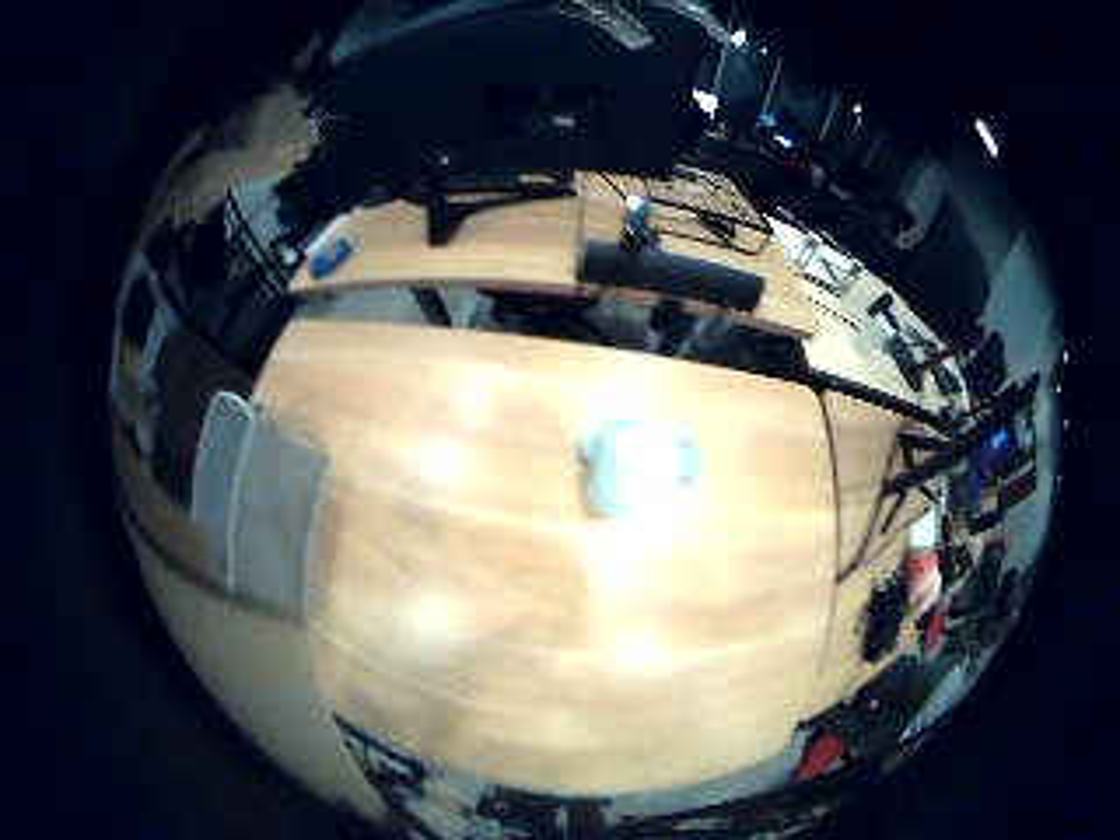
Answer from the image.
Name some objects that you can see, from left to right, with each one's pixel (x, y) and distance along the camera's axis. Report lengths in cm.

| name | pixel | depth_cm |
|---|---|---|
| black monitor stand | [446, 218] | 39.4 |
| light blue object | [635, 467] | 24.7 |
| black office chair | [656, 271] | 35.6 |

